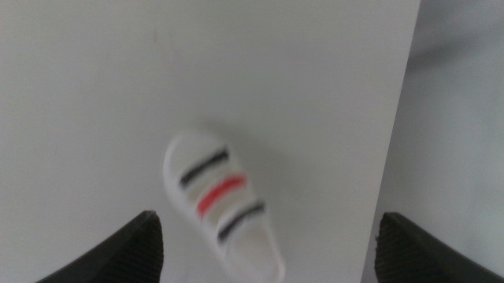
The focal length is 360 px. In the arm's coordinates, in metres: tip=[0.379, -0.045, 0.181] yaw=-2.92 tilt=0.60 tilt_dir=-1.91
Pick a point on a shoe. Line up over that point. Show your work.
Shoe: pixel (220, 202)
Where the gripper would land: (196, 217)
Error right in the image ≈ 0.014 m
Error up in the image ≈ 0.010 m
Image right, in the arm's axes = (cos(yaw), sin(yaw)) = (cos(-2.92), sin(-2.92)) = (-0.976, -0.220)
Image up, in the arm's axes = (-sin(yaw), cos(yaw)) = (0.220, -0.976)
Move = error right × image right + error up × image up = 0.014 × (-0.976, -0.220) + 0.010 × (0.220, -0.976) = (-0.011, -0.013) m
Target = tip + move = (0.379, -0.045) + (-0.011, -0.013) = (0.368, -0.058) m
Distance to move = √((-0.011)² + (-0.013)²) = 0.017 m
Lined up before the move (within 0.02 m)? 0.017 < 0.02, so yes
